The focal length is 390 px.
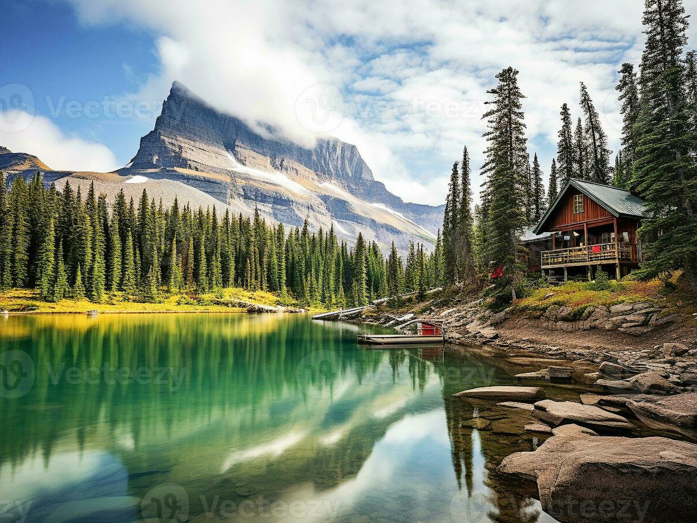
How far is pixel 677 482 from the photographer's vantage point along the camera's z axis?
255 inches

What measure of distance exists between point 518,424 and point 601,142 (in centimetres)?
5381

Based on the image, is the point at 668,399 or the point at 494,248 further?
the point at 494,248

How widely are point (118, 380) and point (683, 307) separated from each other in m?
31.0

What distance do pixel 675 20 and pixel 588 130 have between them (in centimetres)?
3308

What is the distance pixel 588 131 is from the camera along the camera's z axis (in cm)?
5290

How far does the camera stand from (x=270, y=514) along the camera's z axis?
8.24 m

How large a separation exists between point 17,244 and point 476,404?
319 ft

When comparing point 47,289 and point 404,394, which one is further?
point 47,289

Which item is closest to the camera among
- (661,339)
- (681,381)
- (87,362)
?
(681,381)

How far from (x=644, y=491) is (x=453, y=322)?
122 feet

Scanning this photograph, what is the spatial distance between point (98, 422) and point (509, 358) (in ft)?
74.0

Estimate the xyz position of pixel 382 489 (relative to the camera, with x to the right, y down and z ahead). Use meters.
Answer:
(0.86, 5.61, 9.54)

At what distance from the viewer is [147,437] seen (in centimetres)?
1332

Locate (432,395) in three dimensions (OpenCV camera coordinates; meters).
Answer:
(4.04, 6.36, 18.32)

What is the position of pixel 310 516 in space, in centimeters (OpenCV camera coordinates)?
(-78, 535, 816)

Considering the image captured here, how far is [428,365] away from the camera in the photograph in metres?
26.1

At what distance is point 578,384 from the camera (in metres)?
17.2

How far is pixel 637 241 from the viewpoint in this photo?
3099 cm

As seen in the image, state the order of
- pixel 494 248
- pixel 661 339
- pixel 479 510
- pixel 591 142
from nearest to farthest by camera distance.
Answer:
pixel 479 510 → pixel 661 339 → pixel 494 248 → pixel 591 142

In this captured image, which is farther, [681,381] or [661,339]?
[661,339]

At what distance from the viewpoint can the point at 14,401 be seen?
1761 cm

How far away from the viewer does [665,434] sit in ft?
35.2
